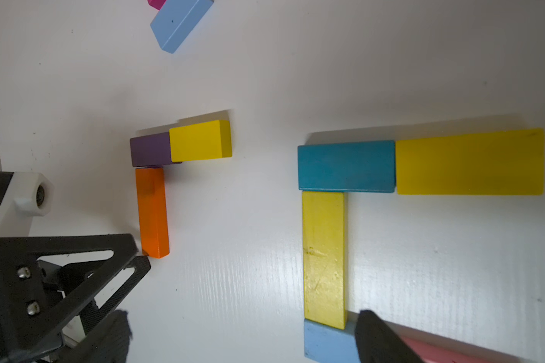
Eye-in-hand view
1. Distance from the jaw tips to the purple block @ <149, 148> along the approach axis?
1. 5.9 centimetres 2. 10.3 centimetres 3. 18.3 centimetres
3
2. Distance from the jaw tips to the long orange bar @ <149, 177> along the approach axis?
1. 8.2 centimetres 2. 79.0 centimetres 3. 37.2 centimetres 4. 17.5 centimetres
4
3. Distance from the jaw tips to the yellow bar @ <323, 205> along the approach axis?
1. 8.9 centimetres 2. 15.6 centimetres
1
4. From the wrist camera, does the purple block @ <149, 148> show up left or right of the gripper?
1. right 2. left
2
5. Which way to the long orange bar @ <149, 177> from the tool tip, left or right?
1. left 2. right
1
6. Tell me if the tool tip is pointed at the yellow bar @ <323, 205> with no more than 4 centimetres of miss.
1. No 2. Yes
1
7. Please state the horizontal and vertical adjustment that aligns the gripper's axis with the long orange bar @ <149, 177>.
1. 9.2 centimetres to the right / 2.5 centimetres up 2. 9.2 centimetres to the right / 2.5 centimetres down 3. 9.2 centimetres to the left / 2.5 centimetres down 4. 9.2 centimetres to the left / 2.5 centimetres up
3
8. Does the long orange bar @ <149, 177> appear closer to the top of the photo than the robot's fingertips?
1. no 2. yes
2
